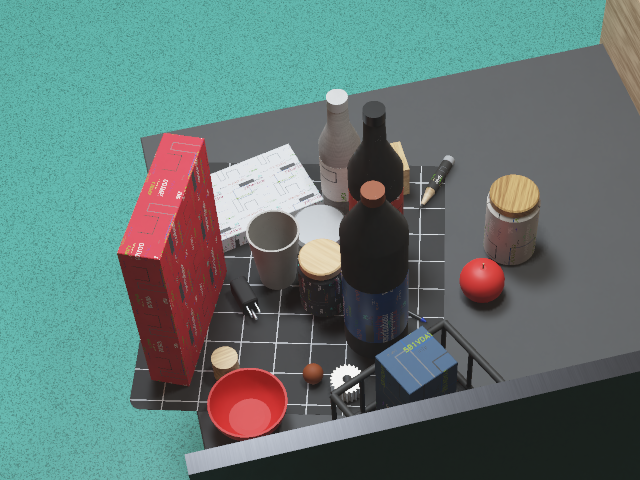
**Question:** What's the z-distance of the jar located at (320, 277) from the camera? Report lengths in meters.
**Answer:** Roughly 1.86 m from the viewpoint.

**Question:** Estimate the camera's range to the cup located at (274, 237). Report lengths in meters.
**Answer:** Estimated at 1.96 m.

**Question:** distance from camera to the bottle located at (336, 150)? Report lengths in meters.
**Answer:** Looks like 1.92 m.

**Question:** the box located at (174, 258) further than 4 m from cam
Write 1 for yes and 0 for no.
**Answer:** 0

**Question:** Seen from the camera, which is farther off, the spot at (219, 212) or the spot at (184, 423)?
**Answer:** the spot at (184, 423)

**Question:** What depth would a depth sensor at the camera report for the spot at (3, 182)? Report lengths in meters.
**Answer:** Around 3.02 m.

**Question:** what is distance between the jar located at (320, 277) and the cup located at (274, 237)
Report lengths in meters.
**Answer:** The distance is about 0.13 m.

